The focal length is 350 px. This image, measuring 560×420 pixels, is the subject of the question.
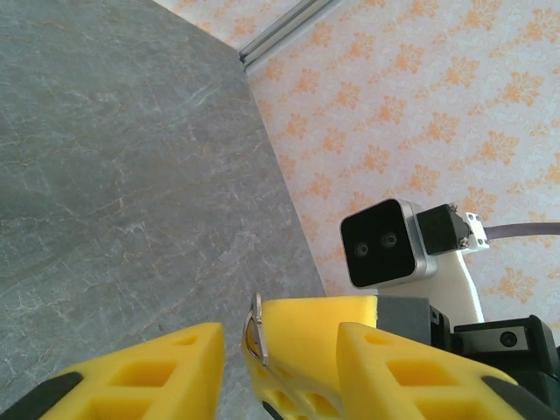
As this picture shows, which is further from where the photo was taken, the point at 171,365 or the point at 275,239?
the point at 275,239

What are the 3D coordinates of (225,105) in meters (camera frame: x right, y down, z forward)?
(-0.087, -0.182, 0.592)

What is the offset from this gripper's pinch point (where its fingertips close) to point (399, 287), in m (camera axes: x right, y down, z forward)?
(0.064, 0.005, 0.086)

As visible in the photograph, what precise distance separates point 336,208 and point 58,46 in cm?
51.7

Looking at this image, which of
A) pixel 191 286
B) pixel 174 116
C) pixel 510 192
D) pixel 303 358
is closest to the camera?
pixel 303 358

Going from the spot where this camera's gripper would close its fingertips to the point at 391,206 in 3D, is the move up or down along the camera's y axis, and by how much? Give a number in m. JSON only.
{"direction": "up", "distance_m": 0.037}

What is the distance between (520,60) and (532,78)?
0.110 ft

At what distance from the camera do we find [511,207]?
540mm

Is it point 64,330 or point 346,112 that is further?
point 346,112

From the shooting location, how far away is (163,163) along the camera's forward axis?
1.370ft

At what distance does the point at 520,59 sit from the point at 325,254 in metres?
0.462

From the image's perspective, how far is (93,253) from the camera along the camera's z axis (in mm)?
304

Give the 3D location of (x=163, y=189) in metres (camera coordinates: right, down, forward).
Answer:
(-0.131, -0.025, 0.401)

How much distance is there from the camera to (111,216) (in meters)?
0.333

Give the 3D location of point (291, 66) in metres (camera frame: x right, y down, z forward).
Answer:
(0.035, -0.314, 0.744)

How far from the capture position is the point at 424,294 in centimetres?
17.3

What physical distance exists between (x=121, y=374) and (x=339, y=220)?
25.51 inches

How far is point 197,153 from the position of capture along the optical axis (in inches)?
18.85

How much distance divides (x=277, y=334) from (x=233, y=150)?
18.90 inches

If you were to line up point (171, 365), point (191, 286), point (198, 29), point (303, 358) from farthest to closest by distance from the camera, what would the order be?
1. point (198, 29)
2. point (191, 286)
3. point (303, 358)
4. point (171, 365)

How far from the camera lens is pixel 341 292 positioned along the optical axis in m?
0.693

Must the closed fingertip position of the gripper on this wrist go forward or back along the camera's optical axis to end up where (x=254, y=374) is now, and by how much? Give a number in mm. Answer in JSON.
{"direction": "forward", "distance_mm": 18}

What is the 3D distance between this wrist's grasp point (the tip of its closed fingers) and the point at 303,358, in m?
0.011

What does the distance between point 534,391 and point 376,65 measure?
639 mm

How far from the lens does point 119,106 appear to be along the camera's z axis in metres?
0.396

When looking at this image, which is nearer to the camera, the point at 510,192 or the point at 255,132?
the point at 510,192

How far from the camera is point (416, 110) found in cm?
61.3
